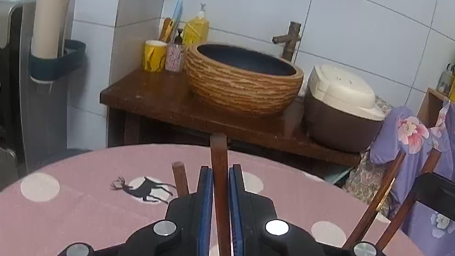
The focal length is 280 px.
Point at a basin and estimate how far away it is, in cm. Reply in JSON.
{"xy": [236, 78], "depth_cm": 75.2}
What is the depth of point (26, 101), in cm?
65.0
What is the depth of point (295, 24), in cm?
101.0
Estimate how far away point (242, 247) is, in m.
0.073
